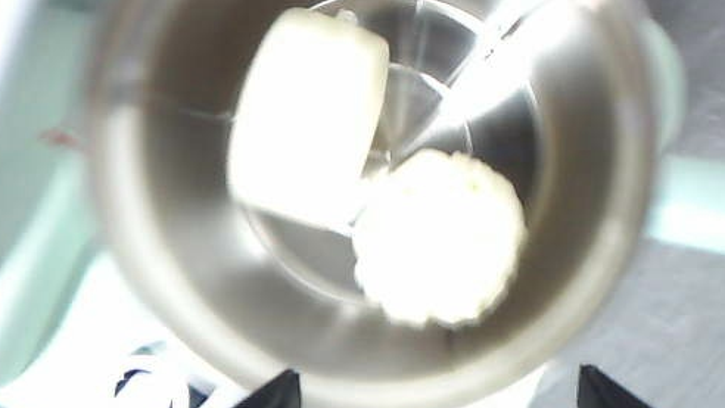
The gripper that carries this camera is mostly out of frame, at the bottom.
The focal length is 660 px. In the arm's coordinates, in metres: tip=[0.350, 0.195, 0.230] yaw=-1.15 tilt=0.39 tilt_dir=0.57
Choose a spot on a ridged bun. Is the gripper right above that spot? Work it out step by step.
Ridged bun: pixel (439, 237)
Going straight down, the gripper lands at: (454, 333)
Gap right in the picture ≈ -0.005 m
Gap up in the picture ≈ 0.028 m
Picture right, in the arm's axes = (cos(yaw), sin(yaw)) = (cos(-1.15), sin(-1.15)) = (0.408, -0.913)
Picture up, in the arm's axes = (-sin(yaw), cos(yaw)) = (0.913, 0.408)
Move = gap right × picture right + gap up × picture up = -0.005 × (0.408, -0.913) + 0.028 × (0.913, 0.408) = (0.024, 0.016) m
Target = tip + move = (0.350, 0.195) + (0.024, 0.016) = (0.374, 0.211) m
Distance to move = √(0.024² + 0.016²) = 0.029 m
Lined up (within 0.02 m)? 0.029 ≥ 0.02, so no
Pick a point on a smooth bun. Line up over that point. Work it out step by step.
Smooth bun: pixel (305, 117)
Going straight down, the gripper lands at: (454, 333)
Gap right in the picture ≈ -0.042 m
Gap up in the picture ≈ 0.062 m
Picture right, in the arm's axes = (cos(yaw), sin(yaw)) = (cos(-1.15), sin(-1.15)) = (0.408, -0.913)
Picture up, in the arm's axes = (-sin(yaw), cos(yaw)) = (0.913, 0.408)
Move = gap right × picture right + gap up × picture up = -0.042 × (0.408, -0.913) + 0.062 × (0.913, 0.408) = (0.039, 0.064) m
Target = tip + move = (0.350, 0.195) + (0.039, 0.064) = (0.389, 0.259) m
Distance to move = √(0.039² + 0.064²) = 0.075 m
Already lined up (within 0.02 m)? 0.075 ≥ 0.02, so no
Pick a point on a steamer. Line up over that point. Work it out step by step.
Steamer: pixel (572, 290)
Going straight down, the gripper lands at: (454, 333)
Gap right in the picture ≈ 0.033 m
Gap up in the picture ≈ 0.014 m
Picture right, in the arm's axes = (cos(yaw), sin(yaw)) = (cos(-1.15), sin(-1.15)) = (0.408, -0.913)
Picture up, in the arm's axes = (-sin(yaw), cos(yaw)) = (0.913, 0.408)
Move = gap right × picture right + gap up × picture up = 0.033 × (0.408, -0.913) + 0.014 × (0.913, 0.408) = (0.026, -0.024) m
Target = tip + move = (0.350, 0.195) + (0.026, -0.024) = (0.376, 0.171) m
Distance to move = √(0.026² + (-0.024)²) = 0.035 m
Already lined up (within 0.02 m)? 0.035 ≥ 0.02, so no
